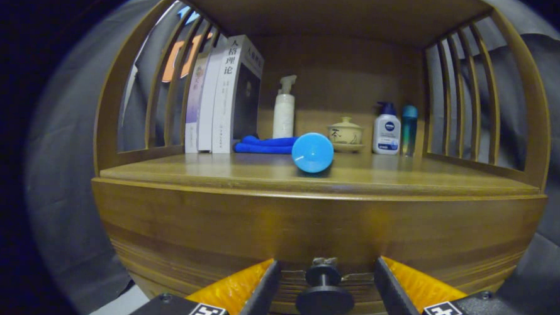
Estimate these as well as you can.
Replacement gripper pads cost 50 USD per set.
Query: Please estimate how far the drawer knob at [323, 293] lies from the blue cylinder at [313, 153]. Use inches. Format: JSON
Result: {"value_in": 4.2}
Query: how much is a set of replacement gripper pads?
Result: A set costs 50 USD.
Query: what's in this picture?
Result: A wrist or gripper camera view of a wooden shelf holding books, bottles, a small lidded pot, a blue cloth-like item and a round blue object, with gripper fingers at the bottom.
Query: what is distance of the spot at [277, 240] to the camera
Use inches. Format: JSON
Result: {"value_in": 4.9}
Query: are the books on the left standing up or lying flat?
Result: They're standing upright.
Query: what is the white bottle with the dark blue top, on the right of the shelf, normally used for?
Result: It's a pump bottle, normally used to dispense something like lotion or soap.
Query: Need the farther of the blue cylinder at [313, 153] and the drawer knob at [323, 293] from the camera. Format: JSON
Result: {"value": "blue cylinder"}
